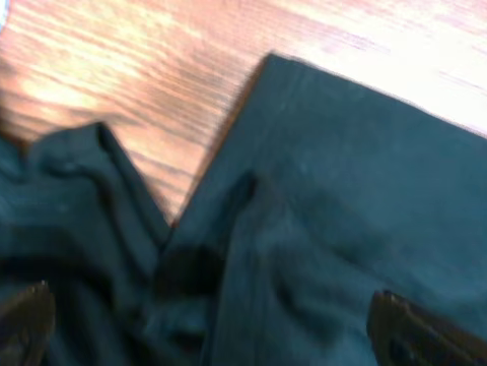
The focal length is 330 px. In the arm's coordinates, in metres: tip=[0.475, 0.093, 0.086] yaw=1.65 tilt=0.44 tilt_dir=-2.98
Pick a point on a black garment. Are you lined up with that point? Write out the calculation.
Black garment: at (357, 199)
Spot straight below the gripper: (217, 242)
Offset right in the picture ≈ 0.076 m
Offset up in the picture ≈ 0.025 m
Picture right, in the arm's axes = (cos(yaw), sin(yaw)) = (cos(1.65), sin(1.65)) = (-0.079, 0.997)
Picture up, in the arm's axes = (-sin(yaw), cos(yaw)) = (-0.997, -0.079)
Move = offset right * picture right + offset up * picture up = 0.076 * (-0.079, 0.997) + 0.025 * (-0.997, -0.079) = (-0.031, 0.074) m
Target = tip + move = (0.475, 0.093) + (-0.031, 0.074) = (0.444, 0.167) m
Length of the move = sqrt((-0.031)^2 + 0.074^2) = 0.080 m
Lined up (within 0.02 m)? 0.080 >= 0.02, so no
